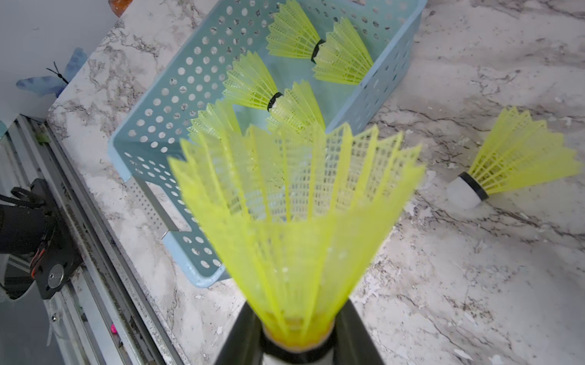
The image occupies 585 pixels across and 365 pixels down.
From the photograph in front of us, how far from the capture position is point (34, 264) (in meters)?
0.38

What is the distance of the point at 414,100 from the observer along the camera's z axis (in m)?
0.27

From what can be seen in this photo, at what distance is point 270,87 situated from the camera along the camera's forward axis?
29.7 cm

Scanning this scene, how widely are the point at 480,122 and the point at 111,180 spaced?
1.585 ft

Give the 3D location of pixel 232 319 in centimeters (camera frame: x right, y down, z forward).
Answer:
(-6.3, 13.4, 28.0)

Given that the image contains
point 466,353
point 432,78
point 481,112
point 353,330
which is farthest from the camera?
point 432,78

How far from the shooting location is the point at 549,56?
0.24 metres

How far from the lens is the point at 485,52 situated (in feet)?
0.84

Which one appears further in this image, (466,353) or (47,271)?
(47,271)

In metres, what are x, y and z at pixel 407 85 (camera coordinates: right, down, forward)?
(0.124, -0.098, 0.276)

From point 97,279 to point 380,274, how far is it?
36.3 centimetres

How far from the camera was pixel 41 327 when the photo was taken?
0.36 metres

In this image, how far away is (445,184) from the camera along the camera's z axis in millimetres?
242

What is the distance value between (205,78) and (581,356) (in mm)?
410

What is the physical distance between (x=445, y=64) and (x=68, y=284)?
548 mm

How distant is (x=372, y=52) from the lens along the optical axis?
0.922ft

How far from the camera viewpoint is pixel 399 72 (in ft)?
0.84

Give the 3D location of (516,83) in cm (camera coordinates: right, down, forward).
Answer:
(21.1, -8.7, 24.1)

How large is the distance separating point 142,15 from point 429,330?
63.4 cm

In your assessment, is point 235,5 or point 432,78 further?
point 235,5

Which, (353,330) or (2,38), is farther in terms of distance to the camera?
(2,38)

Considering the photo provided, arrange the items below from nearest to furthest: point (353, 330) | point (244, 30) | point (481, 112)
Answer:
point (353, 330) → point (481, 112) → point (244, 30)

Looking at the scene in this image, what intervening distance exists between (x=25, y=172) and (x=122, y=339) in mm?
382
